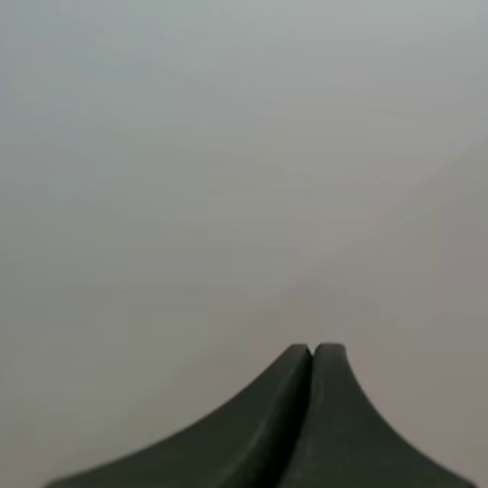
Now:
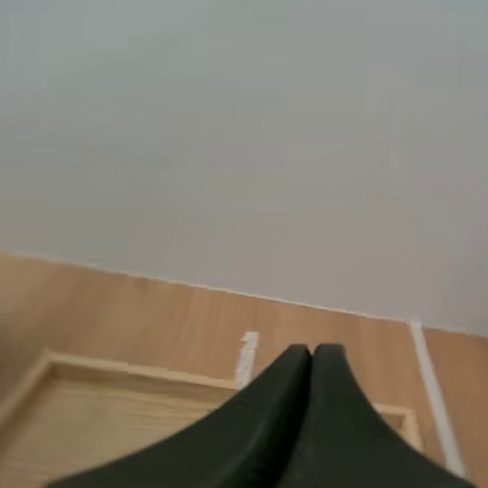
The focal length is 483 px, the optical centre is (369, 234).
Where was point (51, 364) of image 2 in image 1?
out of view
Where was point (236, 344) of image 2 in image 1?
out of view
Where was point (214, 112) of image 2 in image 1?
hidden
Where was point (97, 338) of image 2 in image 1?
out of view
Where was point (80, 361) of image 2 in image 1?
out of view
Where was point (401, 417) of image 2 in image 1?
out of view
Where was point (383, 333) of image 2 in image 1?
out of view
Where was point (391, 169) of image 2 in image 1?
[416, 424]
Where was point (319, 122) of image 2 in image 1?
hidden
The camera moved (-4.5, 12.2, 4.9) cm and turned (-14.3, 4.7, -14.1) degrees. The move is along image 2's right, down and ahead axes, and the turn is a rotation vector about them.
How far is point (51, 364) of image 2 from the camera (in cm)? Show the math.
Same point in image 1: out of view, so can't triangulate
Depth: about 31.3 cm
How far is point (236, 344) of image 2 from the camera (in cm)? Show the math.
Same point in image 1: out of view, so can't triangulate
Depth: about 40.0 cm
